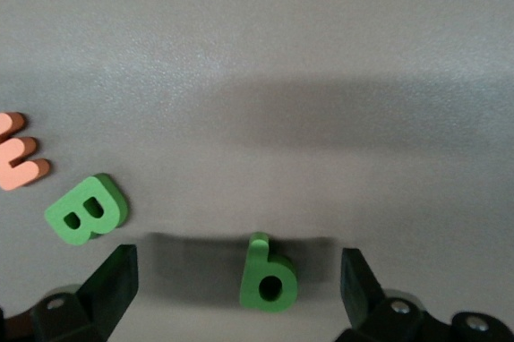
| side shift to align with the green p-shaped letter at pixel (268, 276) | 0.5 in right. |
